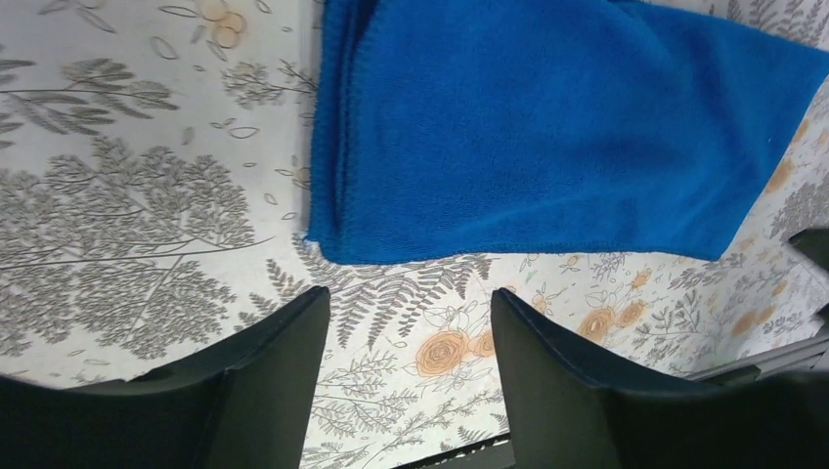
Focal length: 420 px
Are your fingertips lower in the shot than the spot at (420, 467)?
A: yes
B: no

B

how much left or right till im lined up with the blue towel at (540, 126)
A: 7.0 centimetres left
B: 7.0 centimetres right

B

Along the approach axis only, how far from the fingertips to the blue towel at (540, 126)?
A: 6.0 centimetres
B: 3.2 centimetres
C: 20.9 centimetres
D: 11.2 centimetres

D

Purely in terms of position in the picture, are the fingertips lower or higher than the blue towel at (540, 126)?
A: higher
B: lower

B

